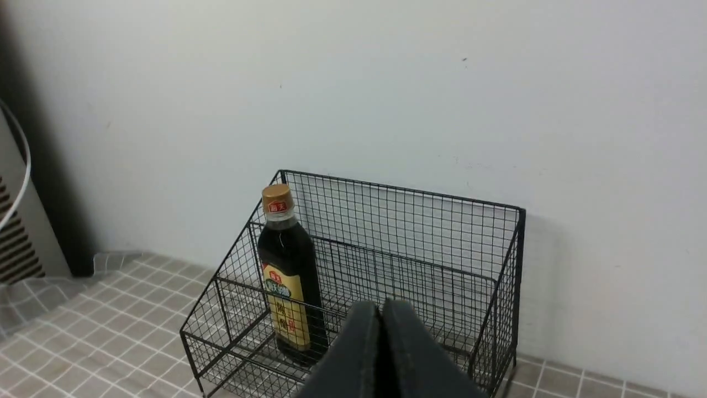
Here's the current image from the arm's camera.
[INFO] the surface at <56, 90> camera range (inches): 35.7
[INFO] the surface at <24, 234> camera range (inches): 39.1
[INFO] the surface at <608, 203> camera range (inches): 21.3
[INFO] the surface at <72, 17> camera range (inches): 31.4
